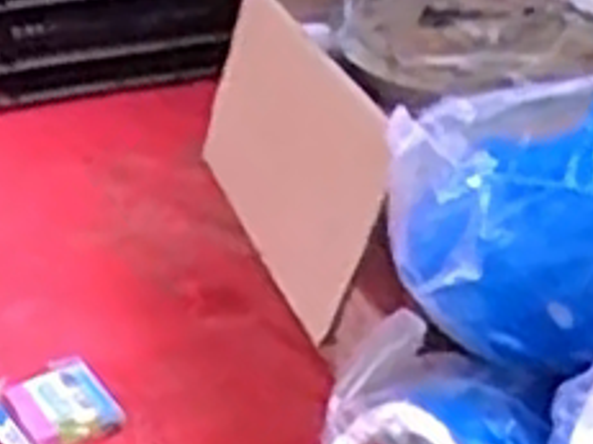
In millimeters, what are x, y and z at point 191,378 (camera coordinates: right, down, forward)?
(-98, 147, 1393)

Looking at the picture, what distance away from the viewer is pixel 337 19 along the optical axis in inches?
51.53

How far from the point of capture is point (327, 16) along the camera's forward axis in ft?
4.515

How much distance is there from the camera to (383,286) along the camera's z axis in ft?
3.812

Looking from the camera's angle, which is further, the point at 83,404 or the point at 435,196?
the point at 83,404

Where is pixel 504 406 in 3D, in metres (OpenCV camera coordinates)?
(0.134, 0.119, 0.973)

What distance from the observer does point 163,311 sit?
58.65 inches

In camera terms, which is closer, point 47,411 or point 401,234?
point 401,234

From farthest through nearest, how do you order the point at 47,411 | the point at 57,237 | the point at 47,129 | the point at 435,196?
the point at 47,129, the point at 57,237, the point at 47,411, the point at 435,196

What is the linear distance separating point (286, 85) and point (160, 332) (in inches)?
12.45

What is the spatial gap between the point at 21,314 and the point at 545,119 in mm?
716

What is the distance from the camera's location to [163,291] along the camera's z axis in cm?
151.7

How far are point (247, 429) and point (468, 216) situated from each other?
439 millimetres

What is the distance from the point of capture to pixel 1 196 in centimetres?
166.7

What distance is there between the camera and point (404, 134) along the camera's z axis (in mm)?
917

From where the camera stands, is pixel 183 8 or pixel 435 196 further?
pixel 183 8

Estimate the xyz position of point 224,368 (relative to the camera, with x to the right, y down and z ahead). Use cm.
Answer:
(-6.7, 13.8, 140.3)

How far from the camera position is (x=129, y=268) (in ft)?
5.100

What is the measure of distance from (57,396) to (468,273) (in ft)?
1.732

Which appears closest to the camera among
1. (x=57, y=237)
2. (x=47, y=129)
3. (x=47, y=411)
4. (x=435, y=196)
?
(x=435, y=196)

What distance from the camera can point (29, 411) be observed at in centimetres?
132.9

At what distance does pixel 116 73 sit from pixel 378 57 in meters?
0.712

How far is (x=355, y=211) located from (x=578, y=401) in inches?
14.20
